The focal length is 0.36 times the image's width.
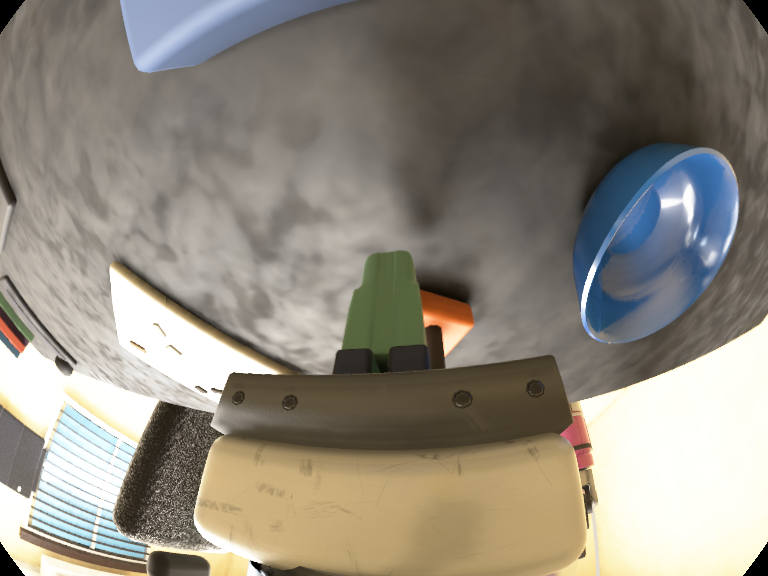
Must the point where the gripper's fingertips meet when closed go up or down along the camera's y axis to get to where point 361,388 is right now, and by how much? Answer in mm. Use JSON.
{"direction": "down", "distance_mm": 27}

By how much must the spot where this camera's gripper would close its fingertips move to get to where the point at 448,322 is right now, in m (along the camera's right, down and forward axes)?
(0.034, 0.023, 0.033)

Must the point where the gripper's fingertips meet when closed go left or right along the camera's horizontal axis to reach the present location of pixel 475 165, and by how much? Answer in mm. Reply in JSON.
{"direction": "right", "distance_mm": 38}

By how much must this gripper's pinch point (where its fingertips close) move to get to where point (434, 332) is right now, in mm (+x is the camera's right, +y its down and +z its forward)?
(25, 29, 31)

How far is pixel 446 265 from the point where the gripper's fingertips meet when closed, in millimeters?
44

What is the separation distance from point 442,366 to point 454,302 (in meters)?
0.04

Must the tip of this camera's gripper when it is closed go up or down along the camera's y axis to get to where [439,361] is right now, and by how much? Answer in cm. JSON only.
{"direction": "down", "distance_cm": 4.3}

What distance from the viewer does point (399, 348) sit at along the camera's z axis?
0.257 feet

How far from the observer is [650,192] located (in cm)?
10.3

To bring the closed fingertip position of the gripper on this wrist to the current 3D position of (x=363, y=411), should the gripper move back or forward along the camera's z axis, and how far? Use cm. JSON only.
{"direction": "back", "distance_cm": 7.1}

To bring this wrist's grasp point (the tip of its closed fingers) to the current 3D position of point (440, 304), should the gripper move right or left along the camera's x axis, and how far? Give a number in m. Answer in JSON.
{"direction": "right", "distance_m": 0.029}

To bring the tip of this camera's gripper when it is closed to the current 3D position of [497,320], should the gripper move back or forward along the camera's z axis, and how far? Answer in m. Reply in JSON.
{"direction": "forward", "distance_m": 0.061}

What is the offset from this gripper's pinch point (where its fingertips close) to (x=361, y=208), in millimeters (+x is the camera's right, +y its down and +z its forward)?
(-17, -38, 6)

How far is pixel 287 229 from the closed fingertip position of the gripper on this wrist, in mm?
69

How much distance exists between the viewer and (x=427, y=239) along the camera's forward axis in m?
0.15

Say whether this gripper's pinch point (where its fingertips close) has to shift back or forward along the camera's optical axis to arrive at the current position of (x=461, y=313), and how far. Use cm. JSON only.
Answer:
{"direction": "forward", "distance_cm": 3.6}

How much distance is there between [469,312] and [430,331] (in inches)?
1.17

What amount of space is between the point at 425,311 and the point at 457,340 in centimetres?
3.6

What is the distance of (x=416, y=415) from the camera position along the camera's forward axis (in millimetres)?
58

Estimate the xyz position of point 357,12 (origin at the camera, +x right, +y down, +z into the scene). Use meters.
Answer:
(-0.011, -0.111, 0.072)
